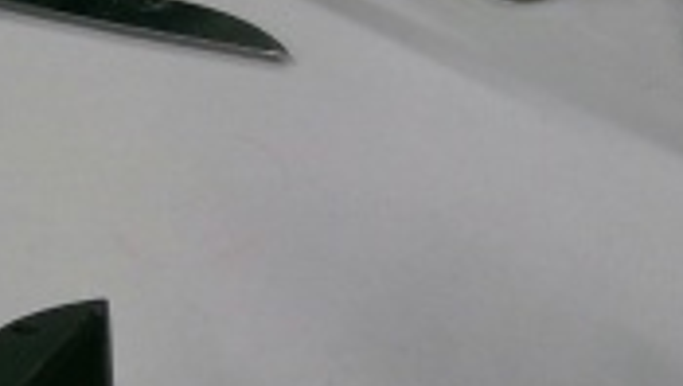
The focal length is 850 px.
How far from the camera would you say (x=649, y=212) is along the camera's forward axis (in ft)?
0.55

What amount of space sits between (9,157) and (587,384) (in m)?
0.14

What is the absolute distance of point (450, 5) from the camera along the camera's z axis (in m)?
0.22

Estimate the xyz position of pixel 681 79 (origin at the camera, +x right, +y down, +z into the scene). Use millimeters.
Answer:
(76, -25, 194)

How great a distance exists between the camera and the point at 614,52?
0.20m

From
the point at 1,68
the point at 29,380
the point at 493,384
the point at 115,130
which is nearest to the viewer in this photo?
the point at 29,380

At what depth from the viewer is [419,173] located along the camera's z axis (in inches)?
7.20

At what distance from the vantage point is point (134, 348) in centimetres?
15.9

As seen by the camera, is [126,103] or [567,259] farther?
[126,103]

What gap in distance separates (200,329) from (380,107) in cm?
7.0

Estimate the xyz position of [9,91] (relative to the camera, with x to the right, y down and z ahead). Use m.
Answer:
(-0.085, -0.026, 0.222)

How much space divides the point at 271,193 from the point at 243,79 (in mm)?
41

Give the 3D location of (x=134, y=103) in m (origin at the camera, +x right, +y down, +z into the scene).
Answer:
(-0.051, -0.022, 0.212)

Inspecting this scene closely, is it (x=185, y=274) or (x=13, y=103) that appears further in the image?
(x=13, y=103)

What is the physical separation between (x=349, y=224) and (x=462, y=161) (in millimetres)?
29

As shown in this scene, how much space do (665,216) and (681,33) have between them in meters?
0.06

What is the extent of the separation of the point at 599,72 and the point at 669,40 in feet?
0.07

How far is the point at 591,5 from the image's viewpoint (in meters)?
0.22

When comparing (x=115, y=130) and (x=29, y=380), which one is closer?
(x=29, y=380)

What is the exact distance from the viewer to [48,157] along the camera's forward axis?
0.20m

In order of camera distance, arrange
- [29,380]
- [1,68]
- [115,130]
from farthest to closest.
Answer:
[1,68] > [115,130] > [29,380]

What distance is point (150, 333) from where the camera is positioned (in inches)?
6.35

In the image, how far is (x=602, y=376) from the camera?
14.3 centimetres
